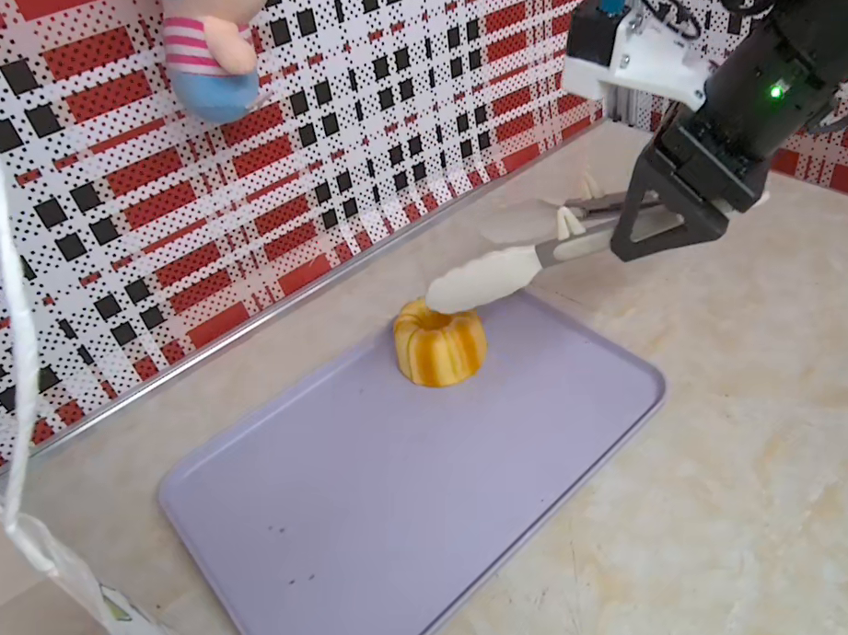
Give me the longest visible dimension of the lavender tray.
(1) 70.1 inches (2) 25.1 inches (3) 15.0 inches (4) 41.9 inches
(3)
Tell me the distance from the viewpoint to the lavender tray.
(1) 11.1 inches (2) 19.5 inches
(2)
